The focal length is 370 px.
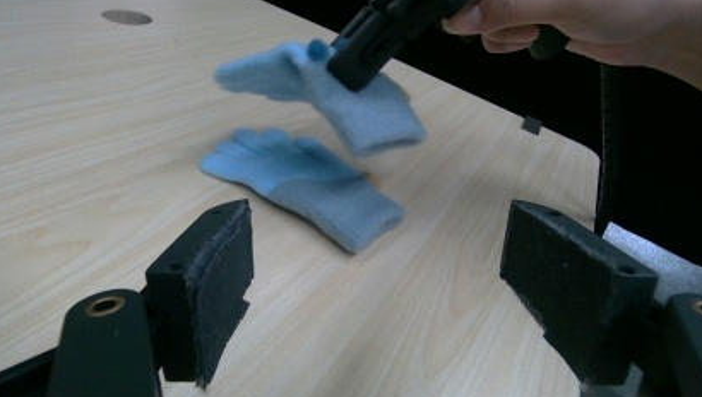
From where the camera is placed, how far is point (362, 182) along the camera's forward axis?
0.843ft

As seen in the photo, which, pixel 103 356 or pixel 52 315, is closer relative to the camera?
pixel 103 356

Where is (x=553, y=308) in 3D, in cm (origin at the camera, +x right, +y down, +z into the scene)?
(4.4, 2.4, 8.1)

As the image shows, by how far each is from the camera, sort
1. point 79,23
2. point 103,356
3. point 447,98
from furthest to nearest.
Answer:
point 447,98
point 79,23
point 103,356

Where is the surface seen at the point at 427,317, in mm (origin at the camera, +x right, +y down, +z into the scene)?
(41, 64, 199)

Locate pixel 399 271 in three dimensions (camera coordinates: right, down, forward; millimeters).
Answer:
(29, 43, 219)

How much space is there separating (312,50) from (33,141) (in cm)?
18.3

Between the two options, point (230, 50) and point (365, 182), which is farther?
point (230, 50)

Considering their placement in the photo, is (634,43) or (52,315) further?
(634,43)

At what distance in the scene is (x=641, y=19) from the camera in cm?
19.0

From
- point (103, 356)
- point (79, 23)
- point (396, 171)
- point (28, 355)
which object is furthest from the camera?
point (79, 23)

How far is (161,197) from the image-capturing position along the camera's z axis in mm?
216

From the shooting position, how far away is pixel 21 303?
0.152m

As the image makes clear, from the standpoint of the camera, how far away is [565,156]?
413mm

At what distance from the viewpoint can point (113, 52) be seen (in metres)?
0.339

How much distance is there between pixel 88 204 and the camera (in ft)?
0.652

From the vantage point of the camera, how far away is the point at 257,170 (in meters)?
0.242

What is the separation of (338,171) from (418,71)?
0.317 metres

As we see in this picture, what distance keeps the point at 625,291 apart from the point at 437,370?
12.7 centimetres

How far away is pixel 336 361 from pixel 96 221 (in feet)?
0.470

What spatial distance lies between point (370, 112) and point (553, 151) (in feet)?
0.972

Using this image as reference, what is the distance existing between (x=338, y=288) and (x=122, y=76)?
0.870 feet

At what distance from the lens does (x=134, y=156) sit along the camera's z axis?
0.237m
